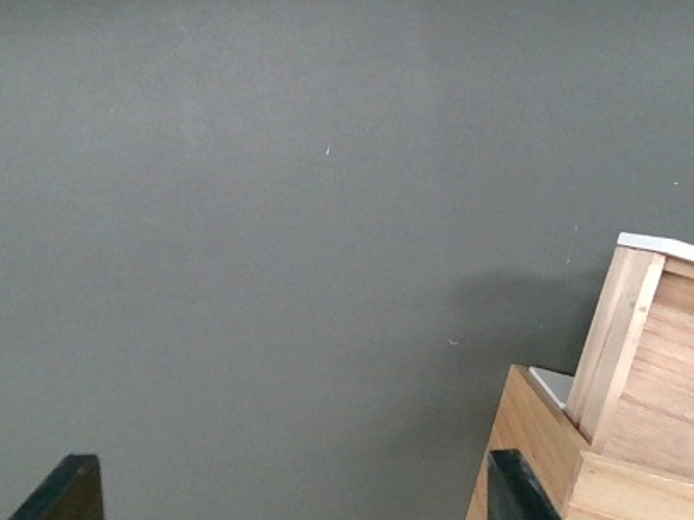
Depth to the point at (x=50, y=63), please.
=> Approx. 58.6 centimetres
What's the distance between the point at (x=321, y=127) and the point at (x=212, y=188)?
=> Approx. 11.3 centimetres
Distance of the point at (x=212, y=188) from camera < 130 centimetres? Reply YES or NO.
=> YES
